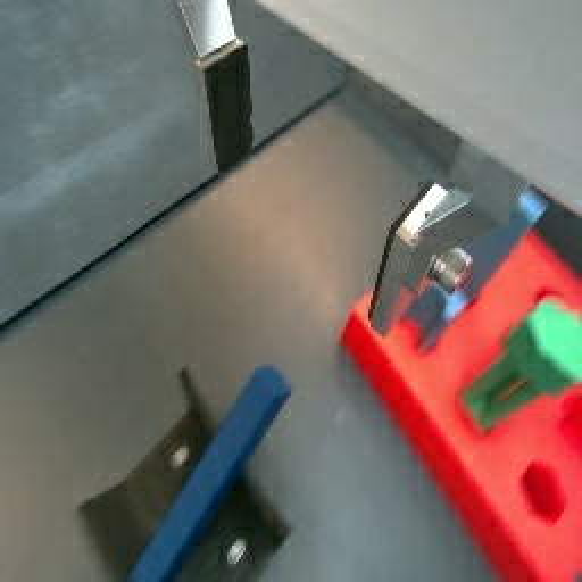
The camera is 0.338 m above the table.
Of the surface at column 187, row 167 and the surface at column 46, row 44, the surface at column 46, row 44 is higher.
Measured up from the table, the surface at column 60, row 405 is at 0.000 m.
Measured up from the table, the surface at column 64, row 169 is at 0.058 m.
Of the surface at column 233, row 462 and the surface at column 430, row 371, the surface at column 233, row 462 is higher.
